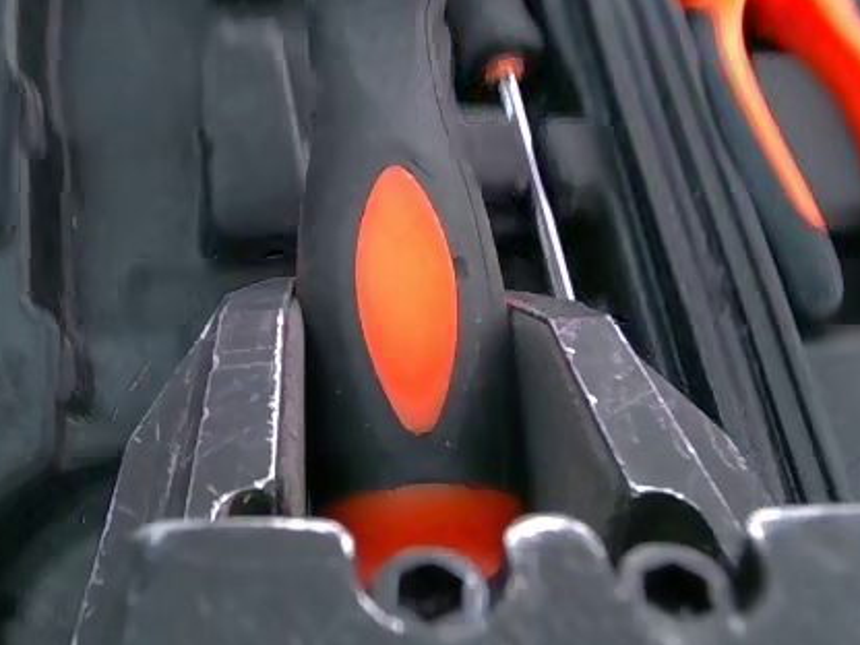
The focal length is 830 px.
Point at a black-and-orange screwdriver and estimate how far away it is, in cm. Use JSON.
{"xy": [389, 257], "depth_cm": 8.9}
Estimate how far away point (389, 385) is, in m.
0.083
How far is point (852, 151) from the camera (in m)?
0.181
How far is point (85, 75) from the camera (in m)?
0.188
